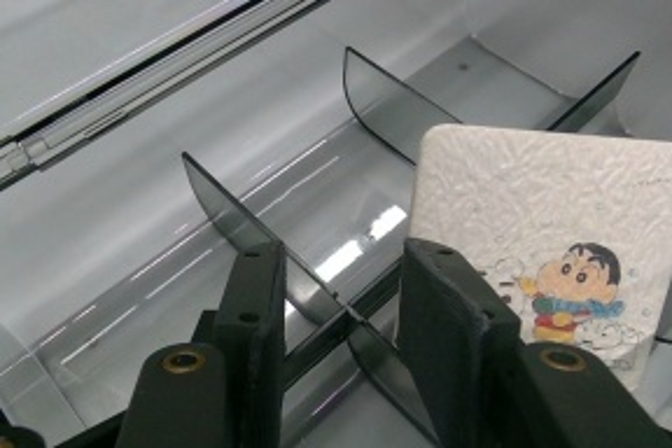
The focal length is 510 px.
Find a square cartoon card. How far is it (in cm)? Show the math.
Location: (556, 206)
Opposite edges: (414, 197), (670, 270)
Size in the image = √((670 − 414)² + (270 − 197)²) = 266 px
Actual size ≈ 5.7 cm
Depth = focal length × actual size ÷ size in the image = 510 × 5.7 ÷ 266 = 10.9 cm
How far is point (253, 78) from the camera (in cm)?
17.9
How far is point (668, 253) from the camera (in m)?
0.106
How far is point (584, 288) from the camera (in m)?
0.108
